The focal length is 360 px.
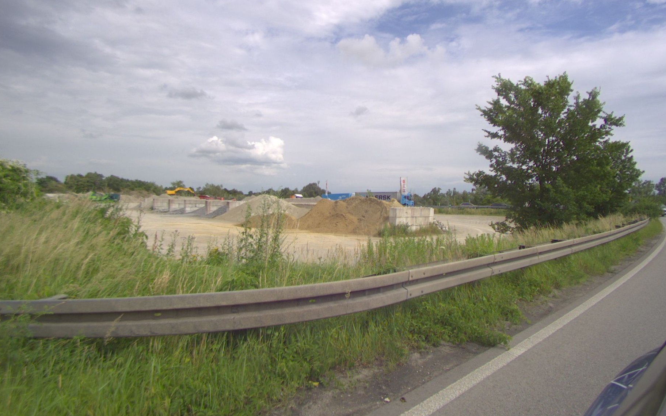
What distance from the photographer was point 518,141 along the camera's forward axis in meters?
18.2

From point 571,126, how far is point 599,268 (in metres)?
9.47

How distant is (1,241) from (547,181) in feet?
58.3

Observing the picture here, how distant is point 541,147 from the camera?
1544 cm

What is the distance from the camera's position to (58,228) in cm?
567

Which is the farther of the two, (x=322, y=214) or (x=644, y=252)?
(x=322, y=214)

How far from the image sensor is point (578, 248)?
8.07 metres

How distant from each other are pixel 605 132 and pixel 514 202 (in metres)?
4.96

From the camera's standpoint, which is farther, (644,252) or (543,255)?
(644,252)

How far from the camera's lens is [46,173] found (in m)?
8.04

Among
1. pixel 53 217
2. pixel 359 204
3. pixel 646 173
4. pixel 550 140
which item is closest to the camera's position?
pixel 53 217

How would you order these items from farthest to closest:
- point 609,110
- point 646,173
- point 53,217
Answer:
point 646,173, point 609,110, point 53,217

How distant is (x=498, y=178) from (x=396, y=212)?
1559 cm

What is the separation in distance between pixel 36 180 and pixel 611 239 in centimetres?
1482

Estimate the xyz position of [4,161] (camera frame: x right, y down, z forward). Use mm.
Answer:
(-6854, -929, 7523)

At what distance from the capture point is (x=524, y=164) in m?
18.1

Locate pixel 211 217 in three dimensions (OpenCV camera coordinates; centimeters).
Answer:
(-1737, 136, 5185)

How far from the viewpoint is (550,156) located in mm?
16353

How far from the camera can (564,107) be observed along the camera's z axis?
649 inches

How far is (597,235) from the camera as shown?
9.20 m

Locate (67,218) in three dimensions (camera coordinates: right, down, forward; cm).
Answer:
(-427, 16, 581)

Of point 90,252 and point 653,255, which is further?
point 653,255

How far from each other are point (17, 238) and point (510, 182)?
1856cm
